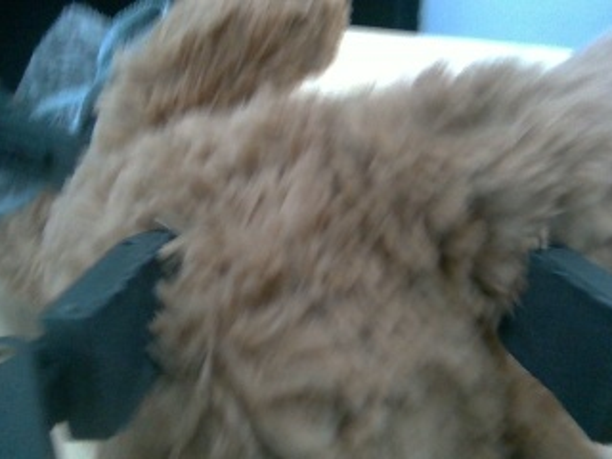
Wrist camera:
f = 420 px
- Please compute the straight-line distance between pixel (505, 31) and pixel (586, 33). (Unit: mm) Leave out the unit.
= 255
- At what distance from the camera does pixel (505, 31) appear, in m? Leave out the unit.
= 1.534
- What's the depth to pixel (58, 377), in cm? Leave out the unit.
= 6.4
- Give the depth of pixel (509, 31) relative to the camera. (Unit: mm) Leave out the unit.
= 1529
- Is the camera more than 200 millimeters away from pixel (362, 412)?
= No
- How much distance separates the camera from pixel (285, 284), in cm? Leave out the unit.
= 8.3
